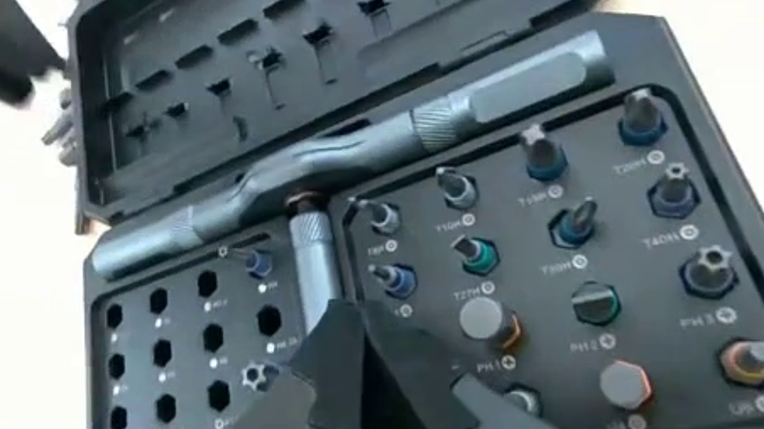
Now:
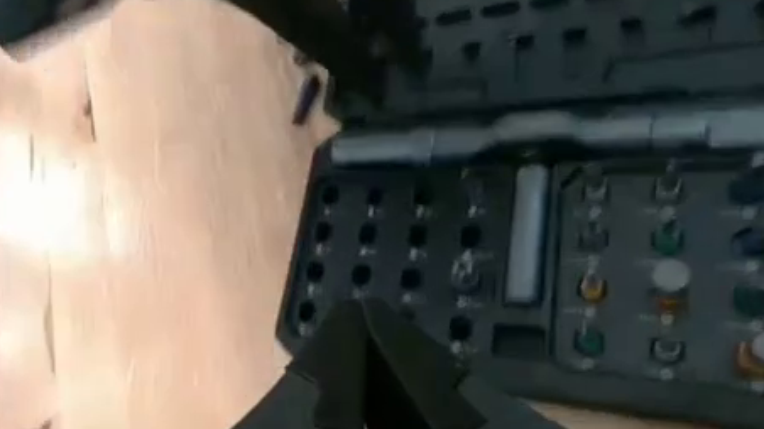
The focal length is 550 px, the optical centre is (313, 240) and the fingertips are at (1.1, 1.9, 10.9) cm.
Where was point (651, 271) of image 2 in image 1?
[460, 313]
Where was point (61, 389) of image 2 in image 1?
out of view
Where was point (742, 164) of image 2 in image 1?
[521, 139]
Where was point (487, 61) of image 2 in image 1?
[239, 95]
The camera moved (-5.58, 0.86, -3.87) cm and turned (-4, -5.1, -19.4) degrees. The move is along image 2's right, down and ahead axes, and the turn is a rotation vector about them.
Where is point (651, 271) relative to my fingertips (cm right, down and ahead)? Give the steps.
Same point in image 1: (460, 313)
Lens distortion: small
With the camera's turn undone = (460, 313) rotated by (4, 5.1, 19.4) degrees = (484, 330)
Disparity in x = 484 - 651 = -167 px
Pixels from centre = 484 - 313 = 171 px
Depth = (focal length × move right - pixels from centre × move ahead) / disparity = (550 × (-5.58) - 171 × (-3.87)) / (-167) = (-3069 - (-661.77)) / (-167) = -2407.23 / (-167) = 14.4 cm
Right of the camera = (x - centre x) × depth / focal length = (651 - 313) × 14.4 / 550 = 8.8 cm
Down from the camera = (y - centre y) × depth / focal length = (271 - 240) × 14.4 / 550 = 0.8 cm
From the fingertips = (right, down, depth) - fingertips = (8.8, 0.8, 14.4) - (1.1, 1.9, 10.9) = (7.7, -1.1, 3.5) cm
Between the fingers? no
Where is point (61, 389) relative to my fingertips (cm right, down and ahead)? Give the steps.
Same point in image 1: out of view, so can't triangulate
Depth by eye ≈ 25.9 cm
Right of the camera ≈ -12.0 cm
Down from the camera ≈ 7.1 cm
From the fingertips = (right, down, depth) - fingertips = (-12.0, 7.1, 25.9) - (1.1, 1.9, 10.9) = (-13.1, 5.2, 15.0) cm
Between the fingers? no
